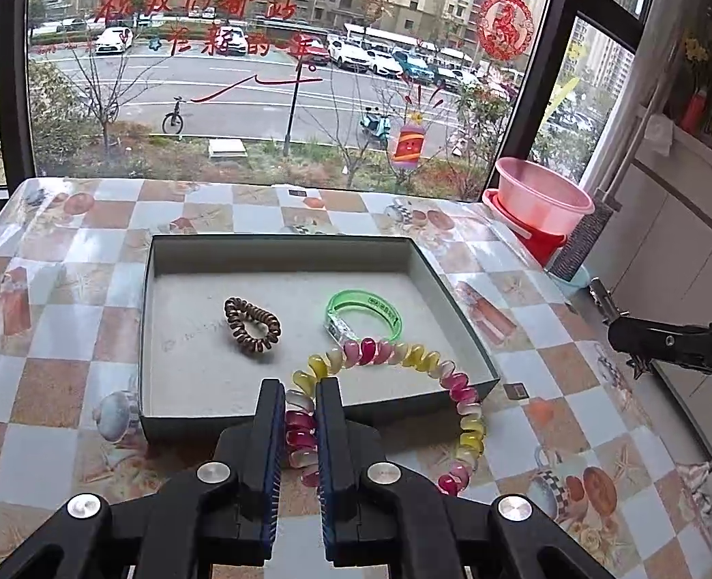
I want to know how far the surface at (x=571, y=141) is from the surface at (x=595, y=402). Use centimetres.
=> 156.5cm
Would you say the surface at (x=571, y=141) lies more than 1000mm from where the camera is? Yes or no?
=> Yes
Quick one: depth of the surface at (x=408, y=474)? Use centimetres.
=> 7.9cm
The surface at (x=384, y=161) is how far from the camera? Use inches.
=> 56.4in
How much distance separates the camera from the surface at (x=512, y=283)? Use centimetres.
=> 52.7cm
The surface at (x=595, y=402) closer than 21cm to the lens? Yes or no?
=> No
